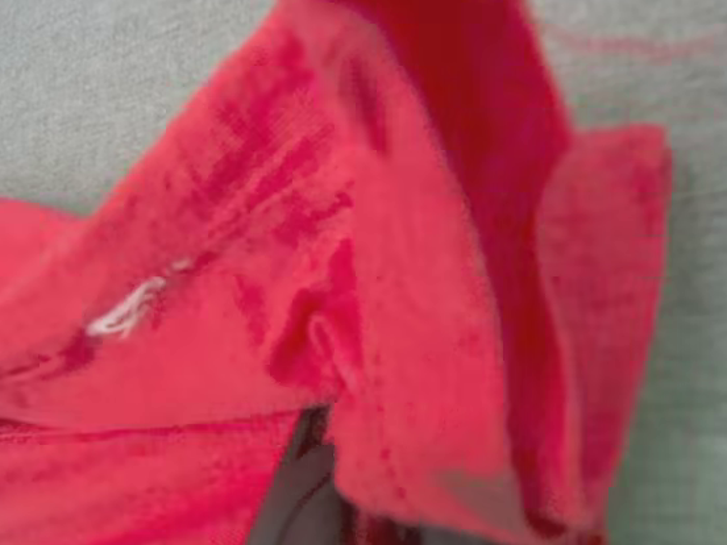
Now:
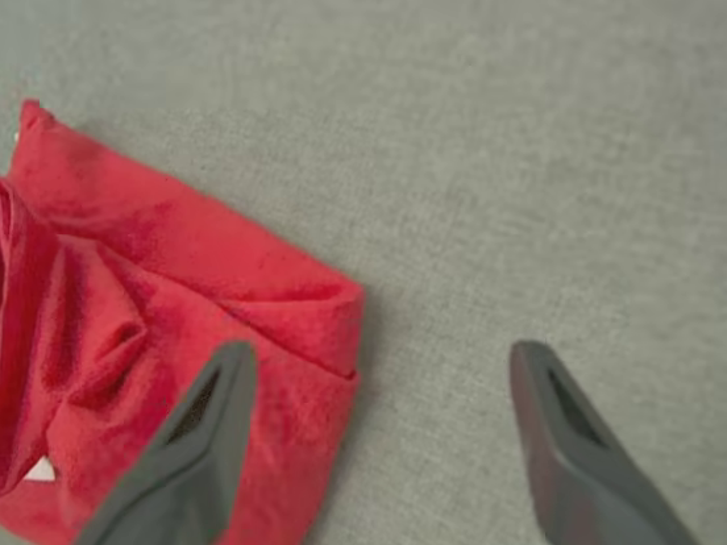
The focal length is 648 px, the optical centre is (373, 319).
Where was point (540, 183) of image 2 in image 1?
out of view
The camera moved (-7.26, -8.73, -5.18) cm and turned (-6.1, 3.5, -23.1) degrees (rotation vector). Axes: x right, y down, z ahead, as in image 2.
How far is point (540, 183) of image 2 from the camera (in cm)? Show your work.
Same point in image 1: out of view, so can't triangulate
Depth ≈ 22.0 cm
